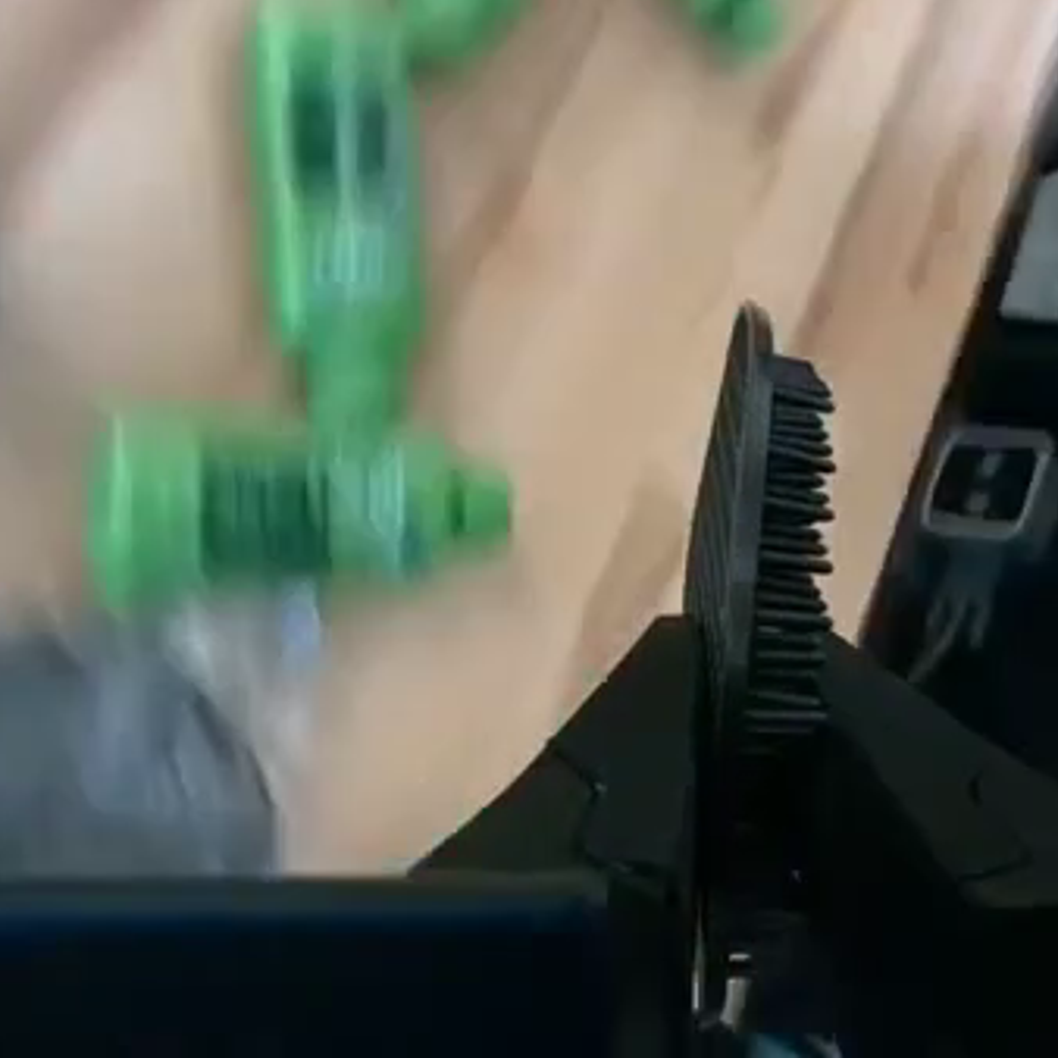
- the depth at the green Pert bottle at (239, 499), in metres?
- 0.218 metres
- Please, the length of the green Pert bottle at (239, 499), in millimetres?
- 97 millimetres
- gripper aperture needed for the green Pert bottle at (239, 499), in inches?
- 1.3 inches
